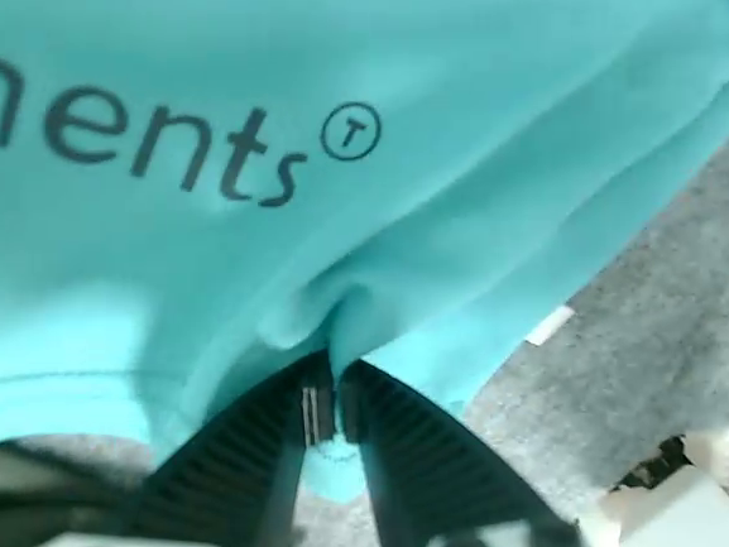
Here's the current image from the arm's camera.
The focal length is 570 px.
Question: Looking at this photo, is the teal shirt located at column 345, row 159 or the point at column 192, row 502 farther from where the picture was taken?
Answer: the teal shirt located at column 345, row 159

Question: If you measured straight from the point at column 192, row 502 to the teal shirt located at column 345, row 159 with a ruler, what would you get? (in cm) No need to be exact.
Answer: 6 centimetres

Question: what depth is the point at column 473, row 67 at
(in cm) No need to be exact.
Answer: 10 centimetres

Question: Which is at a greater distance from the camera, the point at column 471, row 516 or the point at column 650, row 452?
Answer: the point at column 650, row 452

